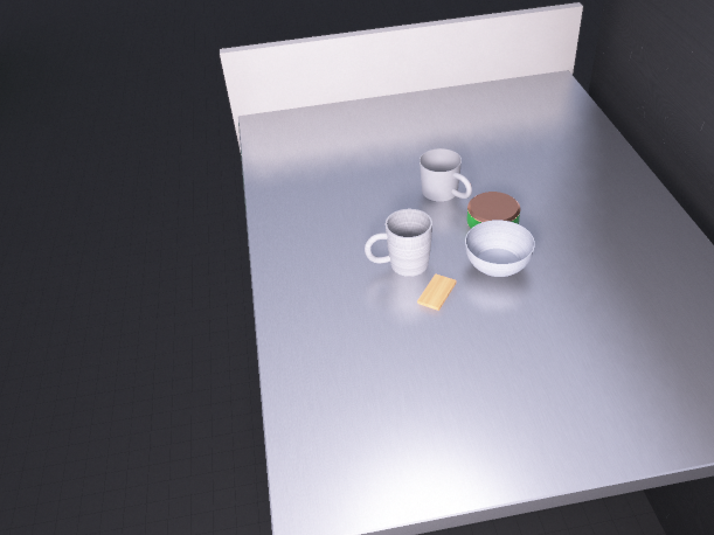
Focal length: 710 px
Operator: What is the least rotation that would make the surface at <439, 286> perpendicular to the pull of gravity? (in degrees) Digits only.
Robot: 0
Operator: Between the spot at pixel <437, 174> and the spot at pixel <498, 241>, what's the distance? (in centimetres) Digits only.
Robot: 15.8
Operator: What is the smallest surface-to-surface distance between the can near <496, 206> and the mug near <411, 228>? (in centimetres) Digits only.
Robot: 9.4
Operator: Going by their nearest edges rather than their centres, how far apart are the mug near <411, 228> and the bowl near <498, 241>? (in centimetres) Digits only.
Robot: 5.1
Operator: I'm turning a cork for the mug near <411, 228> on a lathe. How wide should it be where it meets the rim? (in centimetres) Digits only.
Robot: 6.5
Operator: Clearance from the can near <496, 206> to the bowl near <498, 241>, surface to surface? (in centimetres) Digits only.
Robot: 0.9
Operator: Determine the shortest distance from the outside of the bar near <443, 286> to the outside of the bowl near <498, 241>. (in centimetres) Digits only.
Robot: 3.5
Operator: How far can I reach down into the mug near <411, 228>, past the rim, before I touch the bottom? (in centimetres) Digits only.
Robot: 7.8
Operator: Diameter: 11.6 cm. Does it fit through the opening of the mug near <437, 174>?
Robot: no
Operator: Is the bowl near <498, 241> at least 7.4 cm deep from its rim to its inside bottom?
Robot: no
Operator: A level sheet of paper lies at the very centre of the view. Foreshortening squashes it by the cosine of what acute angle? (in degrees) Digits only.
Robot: 48
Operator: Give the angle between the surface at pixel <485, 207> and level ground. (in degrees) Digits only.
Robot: 0
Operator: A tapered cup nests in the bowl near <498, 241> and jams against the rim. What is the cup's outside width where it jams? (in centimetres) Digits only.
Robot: 10.1
